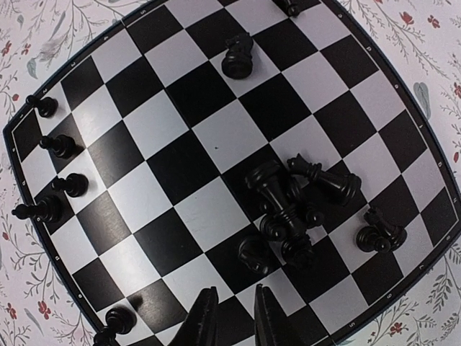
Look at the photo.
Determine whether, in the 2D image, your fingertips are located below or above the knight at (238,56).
below
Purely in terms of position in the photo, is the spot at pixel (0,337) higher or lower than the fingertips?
lower
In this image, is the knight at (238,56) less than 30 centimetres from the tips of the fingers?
yes
